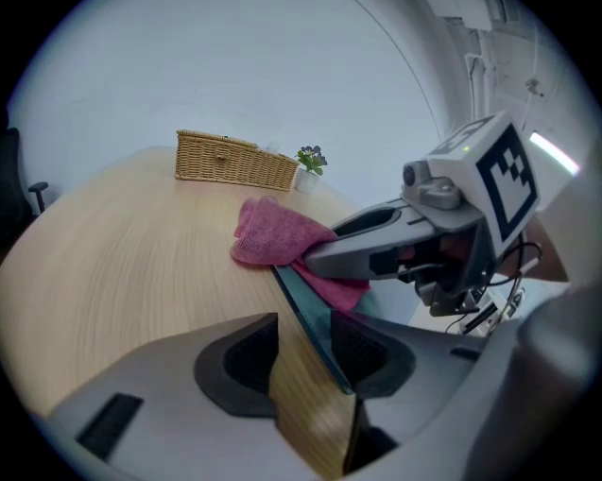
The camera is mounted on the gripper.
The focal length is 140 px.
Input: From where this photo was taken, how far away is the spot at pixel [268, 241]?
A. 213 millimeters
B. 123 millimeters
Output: B.
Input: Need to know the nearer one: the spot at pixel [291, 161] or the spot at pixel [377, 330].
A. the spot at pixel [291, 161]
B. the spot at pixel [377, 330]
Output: B.
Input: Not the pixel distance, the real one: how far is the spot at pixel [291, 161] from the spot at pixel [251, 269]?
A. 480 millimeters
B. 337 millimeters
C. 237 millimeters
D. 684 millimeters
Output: B.
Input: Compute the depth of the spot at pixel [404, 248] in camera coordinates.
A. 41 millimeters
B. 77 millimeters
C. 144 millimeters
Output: B.
